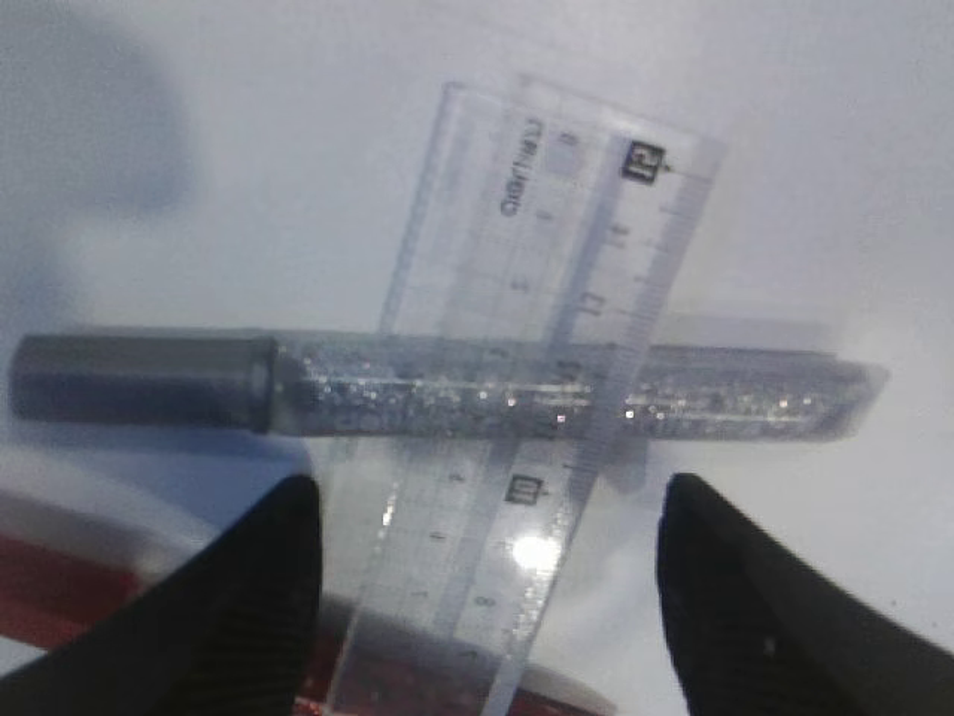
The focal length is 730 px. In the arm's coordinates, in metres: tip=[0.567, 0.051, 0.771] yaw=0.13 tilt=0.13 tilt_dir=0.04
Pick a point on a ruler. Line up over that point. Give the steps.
Ruler: at (544, 375)
Spot straight below the gripper: (491, 526)
Offset right in the image ≈ 0.008 m
Offset up in the image ≈ 0.027 m
Image right, in the arm's axes = (cos(yaw), sin(yaw)) = (cos(0.13), sin(0.13)) = (0.992, 0.130)
Image up, in the arm's axes = (-sin(yaw), cos(yaw)) = (-0.130, 0.992)
Move = offset right × image right + offset up × image up = 0.008 × (0.992, 0.130) + 0.027 × (-0.130, 0.992) = (0.004, 0.028) m
Target = tip + move = (0.567, 0.051) + (0.004, 0.028) = (0.571, 0.079) m
Distance to move = √(0.004² + 0.028²) = 0.028 m
Lined up before the move (within 0.02 m)? 0.028 ≥ 0.02, so no
